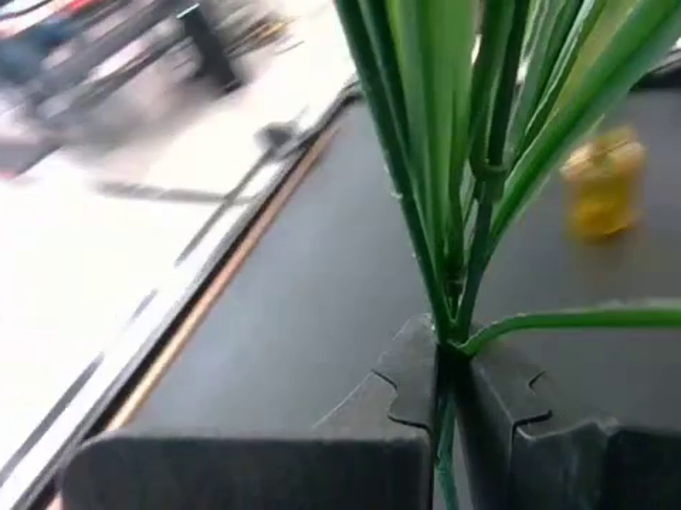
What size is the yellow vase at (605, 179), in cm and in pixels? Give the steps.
Actual size ~ 9.7 cm
Opposite edges: (600, 135), (613, 234)
Apparent size = sqrt((613 - 600)**2 + (234 - 135)**2) = 100 px
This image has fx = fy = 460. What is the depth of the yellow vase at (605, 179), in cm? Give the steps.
Depth = focal length * actual size / apparent size = 460 * 9.7 / 100 = 44.6 cm
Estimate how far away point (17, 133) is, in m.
3.495
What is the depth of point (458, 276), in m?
0.092
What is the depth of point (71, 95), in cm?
325.6
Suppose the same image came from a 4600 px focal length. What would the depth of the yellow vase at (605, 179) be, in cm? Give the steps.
Depth = focal length * actual size / apparent size = 4600 * 9.7 / 100 = 446.2 cm
